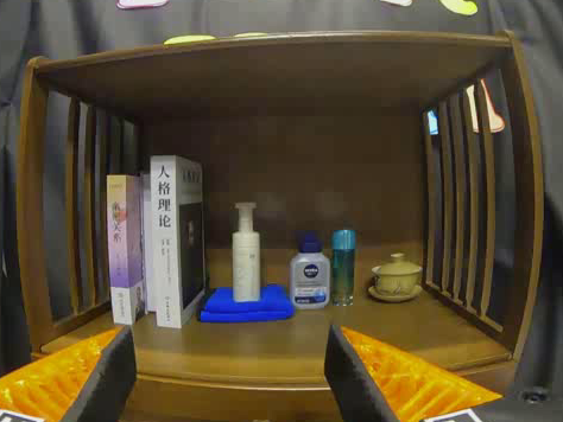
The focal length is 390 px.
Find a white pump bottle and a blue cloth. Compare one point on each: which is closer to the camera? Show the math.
White pump bottle: at (247, 238), depth ≈ 59.2 cm
Blue cloth: at (221, 309), depth ≈ 52.4 cm
Depths: 52.4 < 59.2
Closer to the camera: blue cloth
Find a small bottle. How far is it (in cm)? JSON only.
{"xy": [310, 266], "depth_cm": 56.9}
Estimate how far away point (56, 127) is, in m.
0.95
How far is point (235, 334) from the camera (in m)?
0.47
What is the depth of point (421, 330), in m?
0.43
